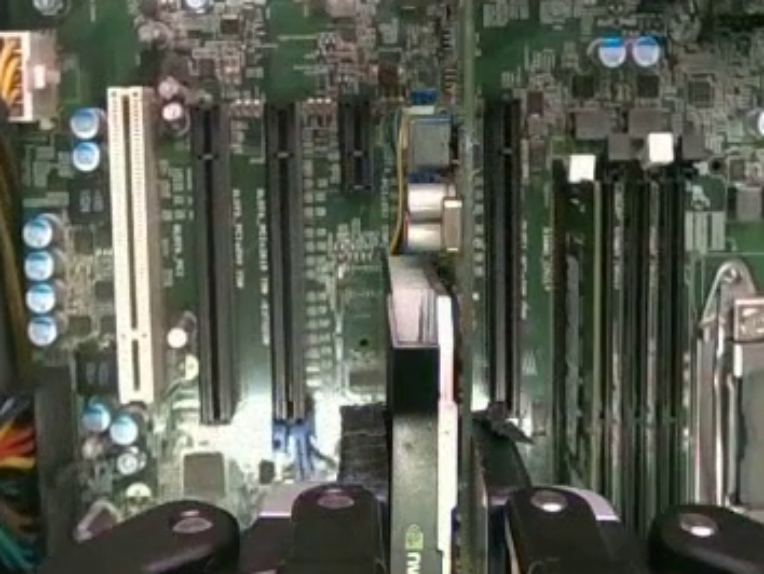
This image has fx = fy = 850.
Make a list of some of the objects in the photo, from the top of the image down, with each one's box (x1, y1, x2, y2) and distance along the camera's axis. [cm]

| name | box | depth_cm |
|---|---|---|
| blue capacitor | [628, 35, 663, 69] | 23.1 |
| blue capacitor | [589, 37, 628, 69] | 23.2 |
| white pci slot | [106, 88, 162, 404] | 22.8 |
| black pcie slot | [481, 99, 522, 414] | 23.7 |
| black ram slot | [337, 99, 376, 194] | 23.7 |
| black pcie slot | [265, 104, 306, 423] | 23.8 |
| black ram slot | [192, 106, 237, 425] | 23.3 |
| blue capacitor | [69, 108, 106, 140] | 23.2 |
| blue capacitor | [71, 140, 104, 173] | 23.2 |
| blue capacitor | [22, 214, 63, 250] | 23.1 |
| blue capacitor | [26, 283, 56, 315] | 23.2 |
| blue capacitor | [28, 315, 60, 347] | 23.3 |
| blue capacitor | [80, 399, 112, 436] | 23.7 |
| blue capacitor | [110, 410, 142, 447] | 23.7 |

